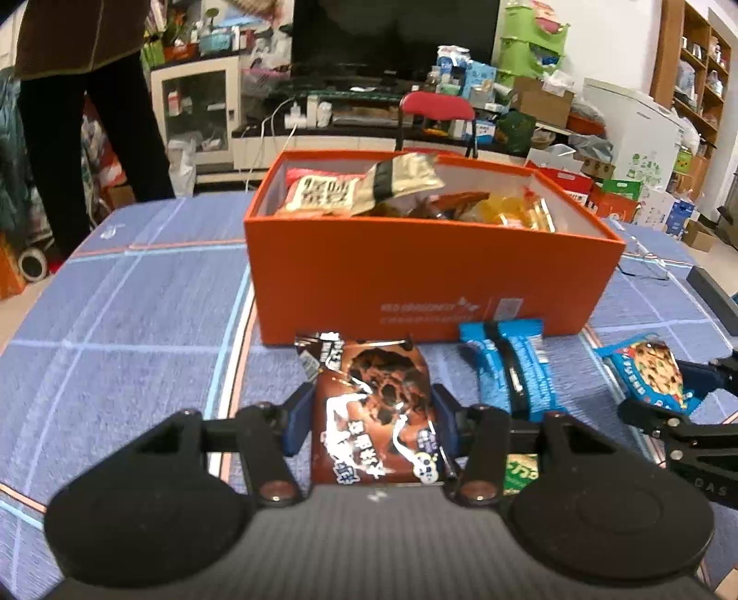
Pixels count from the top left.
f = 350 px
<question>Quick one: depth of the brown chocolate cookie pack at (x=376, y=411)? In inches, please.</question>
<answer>The z-distance from the camera to the brown chocolate cookie pack at (x=376, y=411) is 5.0 inches.</answer>
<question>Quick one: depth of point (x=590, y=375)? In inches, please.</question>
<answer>The z-distance from the camera to point (x=590, y=375) is 9.8 inches.</answer>
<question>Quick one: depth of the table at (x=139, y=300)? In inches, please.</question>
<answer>The z-distance from the camera to the table at (x=139, y=300) is 10.6 inches.</answer>
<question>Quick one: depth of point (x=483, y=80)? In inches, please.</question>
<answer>The z-distance from the camera to point (x=483, y=80) is 50.9 inches.</answer>
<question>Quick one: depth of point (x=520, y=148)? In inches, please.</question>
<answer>The z-distance from the camera to point (x=520, y=148) is 53.4 inches.</answer>
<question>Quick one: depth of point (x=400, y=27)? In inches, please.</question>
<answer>The z-distance from the camera to point (x=400, y=27) is 49.3 inches.</answer>
